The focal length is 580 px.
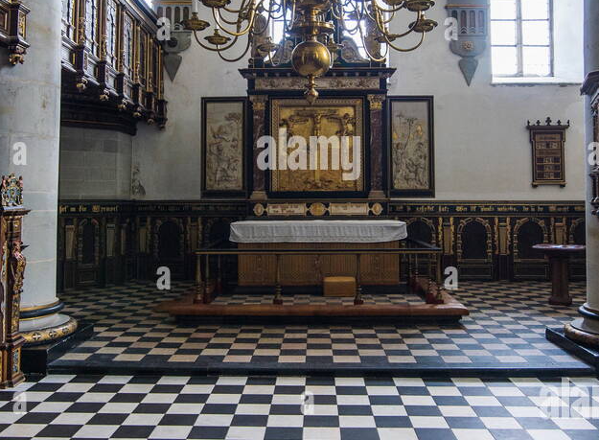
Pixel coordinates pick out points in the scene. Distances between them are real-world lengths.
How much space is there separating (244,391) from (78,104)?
6953mm

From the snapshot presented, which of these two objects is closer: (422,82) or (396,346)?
(396,346)

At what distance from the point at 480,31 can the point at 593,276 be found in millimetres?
7537

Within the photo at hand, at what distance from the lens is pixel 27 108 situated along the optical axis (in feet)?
18.6

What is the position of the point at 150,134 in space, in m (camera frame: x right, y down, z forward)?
(-3.11, -1.80, 12.08)

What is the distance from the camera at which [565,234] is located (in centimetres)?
1179

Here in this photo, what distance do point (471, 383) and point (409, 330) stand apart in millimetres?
1962

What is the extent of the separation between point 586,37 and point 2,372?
653cm

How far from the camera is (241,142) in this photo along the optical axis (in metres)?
11.9

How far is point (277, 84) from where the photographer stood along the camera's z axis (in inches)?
422

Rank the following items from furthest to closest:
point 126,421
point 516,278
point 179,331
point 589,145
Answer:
point 516,278
point 179,331
point 589,145
point 126,421

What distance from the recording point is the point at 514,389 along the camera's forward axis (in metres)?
5.07

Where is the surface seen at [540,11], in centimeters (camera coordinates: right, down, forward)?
(540, -469, 1265)

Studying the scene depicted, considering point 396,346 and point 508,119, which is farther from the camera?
point 508,119

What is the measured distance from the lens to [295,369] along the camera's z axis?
5528 mm

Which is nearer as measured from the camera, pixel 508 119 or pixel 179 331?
pixel 179 331

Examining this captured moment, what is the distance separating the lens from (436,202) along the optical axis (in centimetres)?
1192

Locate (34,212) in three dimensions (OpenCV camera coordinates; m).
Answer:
(-2.61, -0.08, 5.72)

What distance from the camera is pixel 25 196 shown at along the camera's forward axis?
5.69m

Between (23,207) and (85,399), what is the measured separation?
181cm

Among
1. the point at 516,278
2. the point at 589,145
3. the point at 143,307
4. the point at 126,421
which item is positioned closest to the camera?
the point at 126,421

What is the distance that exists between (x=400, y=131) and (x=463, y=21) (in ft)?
8.77

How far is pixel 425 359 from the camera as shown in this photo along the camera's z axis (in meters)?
5.82
